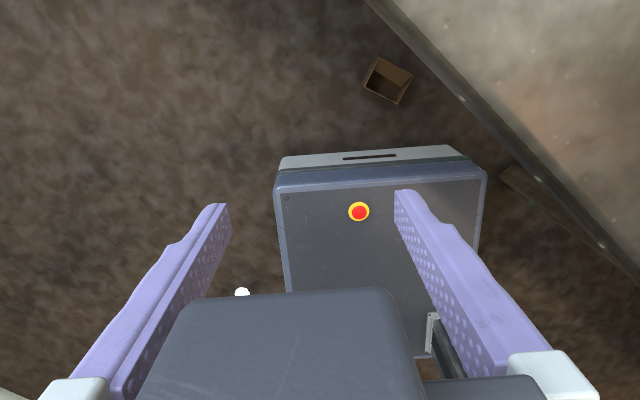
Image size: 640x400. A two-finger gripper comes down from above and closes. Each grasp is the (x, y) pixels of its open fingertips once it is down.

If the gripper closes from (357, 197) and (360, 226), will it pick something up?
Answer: Yes

